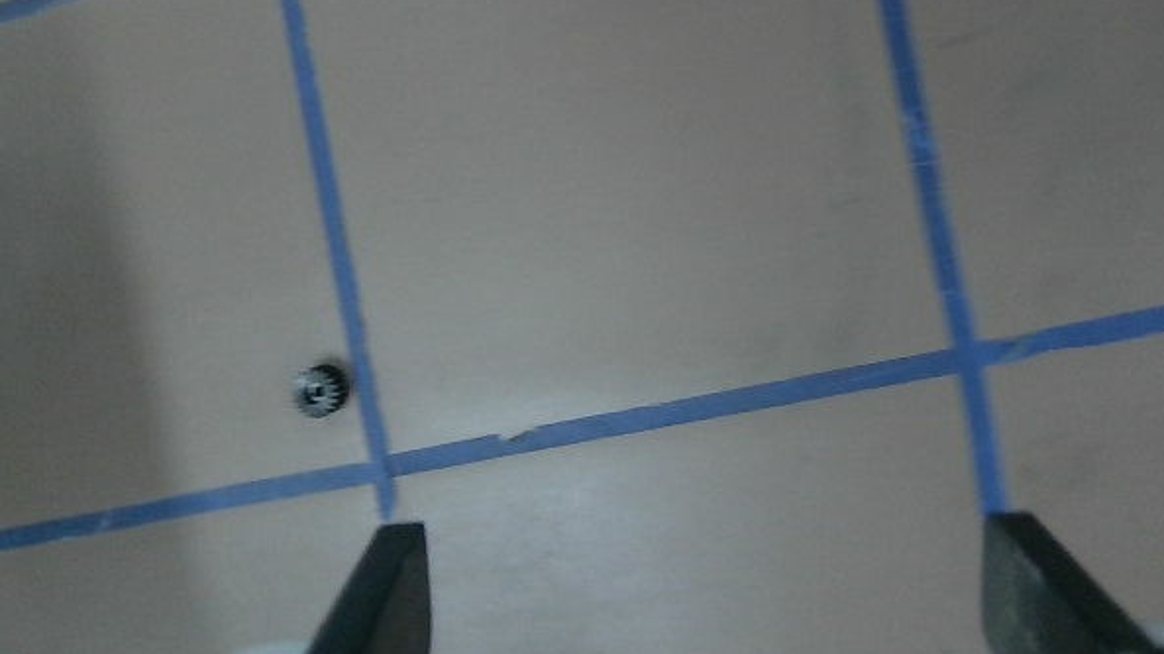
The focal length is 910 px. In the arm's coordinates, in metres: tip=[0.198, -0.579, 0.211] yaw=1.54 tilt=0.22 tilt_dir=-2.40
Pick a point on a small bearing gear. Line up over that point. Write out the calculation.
Small bearing gear: at (320, 389)
Where the gripper would land: (744, 373)
Offset right in the picture: about -0.182 m
Offset up in the picture: about -0.008 m
Picture right, in the arm's axes = (cos(yaw), sin(yaw)) = (cos(1.54), sin(1.54)) = (0.031, 1.000)
Picture up, in the arm's axes = (-sin(yaw), cos(yaw)) = (-1.000, 0.031)
Move = offset right * picture right + offset up * picture up = -0.182 * (0.031, 1.000) + (-0.008) * (-1.000, 0.031) = (0.002, -0.182) m
Goal = tip + move = (0.198, -0.579) + (0.002, -0.182) = (0.200, -0.761) m
Length of the move = sqrt(0.002^2 + (-0.182)^2) = 0.182 m
Already lined up (within 0.02 m)? 0.182 >= 0.02, so no
